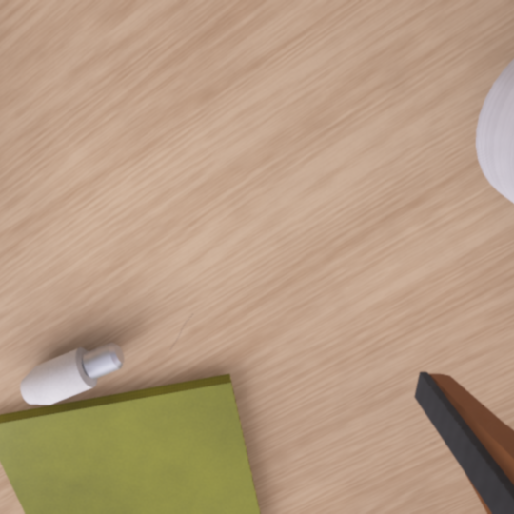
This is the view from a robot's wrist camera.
Query: Would you say the end effector should go up or down, in its camera view, to point directly at the tile located at (130, 453)?
Result: Down.
Query: Would the tool's pointing direction hit within 4 centimeters of the point at (348, 339)?
Result: No.
Query: Say the depth of the point at (348, 339).
Result: 19.1 centimeters.
